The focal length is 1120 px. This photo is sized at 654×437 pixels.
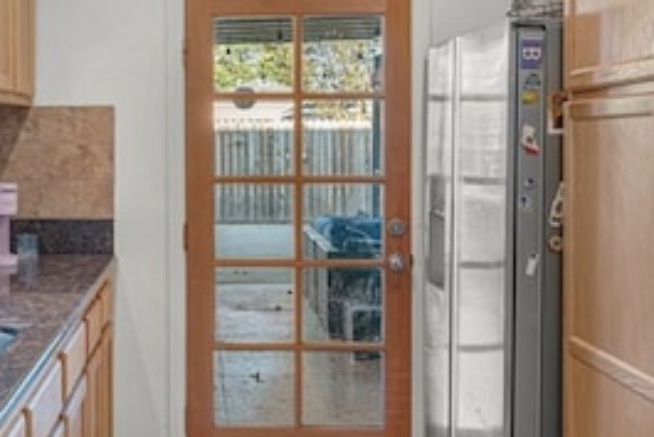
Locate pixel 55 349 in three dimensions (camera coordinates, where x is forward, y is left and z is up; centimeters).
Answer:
(252, 62, -30)

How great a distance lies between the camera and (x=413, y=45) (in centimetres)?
454

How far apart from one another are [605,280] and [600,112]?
40cm

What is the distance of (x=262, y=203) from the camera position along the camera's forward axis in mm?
4531

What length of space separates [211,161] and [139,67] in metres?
0.47

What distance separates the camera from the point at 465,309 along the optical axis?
3740 millimetres

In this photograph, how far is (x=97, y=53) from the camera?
444cm

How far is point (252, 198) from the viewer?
14.9 feet

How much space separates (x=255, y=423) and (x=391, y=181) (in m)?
1.11

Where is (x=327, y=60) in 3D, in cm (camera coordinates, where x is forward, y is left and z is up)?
(453, 1, 62)

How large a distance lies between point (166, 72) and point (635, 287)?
236cm

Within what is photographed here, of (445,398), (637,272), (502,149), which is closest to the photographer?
(637,272)

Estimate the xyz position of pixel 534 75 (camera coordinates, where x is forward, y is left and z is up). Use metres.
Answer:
(3.25, -0.55, 0.38)

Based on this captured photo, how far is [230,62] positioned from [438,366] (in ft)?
4.71

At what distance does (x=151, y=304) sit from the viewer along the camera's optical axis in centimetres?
446

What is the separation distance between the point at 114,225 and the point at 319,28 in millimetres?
1120

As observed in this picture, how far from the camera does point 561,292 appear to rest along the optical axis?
325 centimetres

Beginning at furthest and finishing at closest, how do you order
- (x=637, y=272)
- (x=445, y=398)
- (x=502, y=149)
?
(x=445, y=398) → (x=502, y=149) → (x=637, y=272)

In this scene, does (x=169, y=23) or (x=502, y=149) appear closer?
(x=502, y=149)

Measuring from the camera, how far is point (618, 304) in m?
2.75

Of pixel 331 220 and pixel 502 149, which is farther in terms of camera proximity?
pixel 331 220

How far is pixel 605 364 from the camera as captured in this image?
282 centimetres
